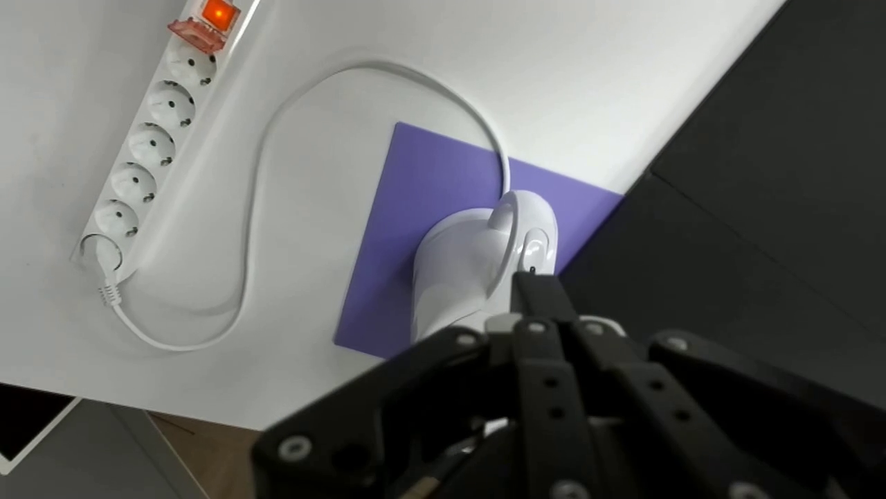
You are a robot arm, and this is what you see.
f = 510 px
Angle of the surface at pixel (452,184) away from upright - 90°
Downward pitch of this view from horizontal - 67°
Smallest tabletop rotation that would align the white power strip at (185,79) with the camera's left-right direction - 57°
